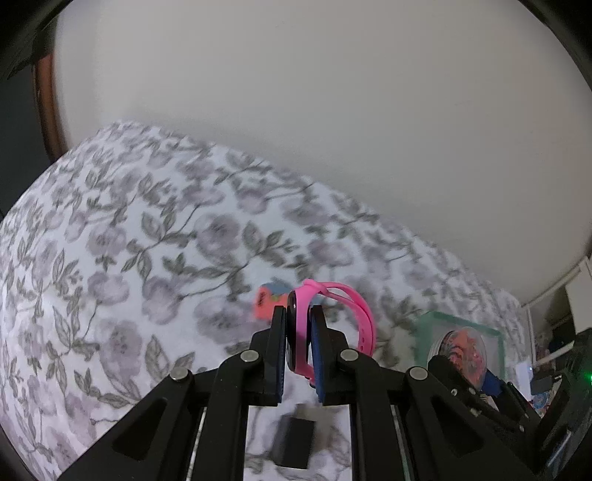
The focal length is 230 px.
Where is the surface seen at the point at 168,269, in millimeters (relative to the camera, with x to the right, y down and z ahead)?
(-153, 19, 244)

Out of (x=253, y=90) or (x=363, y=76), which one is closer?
(x=363, y=76)

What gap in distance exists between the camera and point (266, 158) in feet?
1.367

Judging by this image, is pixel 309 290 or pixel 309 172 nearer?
pixel 309 290

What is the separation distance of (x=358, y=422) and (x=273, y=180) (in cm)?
38.0

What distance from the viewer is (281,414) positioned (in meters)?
0.190

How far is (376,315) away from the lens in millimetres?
282

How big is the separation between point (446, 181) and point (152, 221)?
1.607ft

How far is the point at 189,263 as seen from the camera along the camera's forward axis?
0.257m

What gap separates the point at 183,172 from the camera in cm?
34.2

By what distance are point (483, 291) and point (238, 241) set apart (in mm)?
512

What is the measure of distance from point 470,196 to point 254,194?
0.401 metres

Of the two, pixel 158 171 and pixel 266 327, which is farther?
pixel 158 171

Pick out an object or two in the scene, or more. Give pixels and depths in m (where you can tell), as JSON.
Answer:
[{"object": "black block", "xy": [293, 440], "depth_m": 0.147}, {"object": "floral bedsheet", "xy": [110, 259], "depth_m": 0.226}, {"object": "pink wristwatch", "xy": [357, 310]}]

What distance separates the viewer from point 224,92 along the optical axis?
344 mm

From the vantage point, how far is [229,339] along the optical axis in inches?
8.76

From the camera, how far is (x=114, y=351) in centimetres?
17.2

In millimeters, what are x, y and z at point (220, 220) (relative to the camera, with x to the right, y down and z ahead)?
(-105, -47, 305)
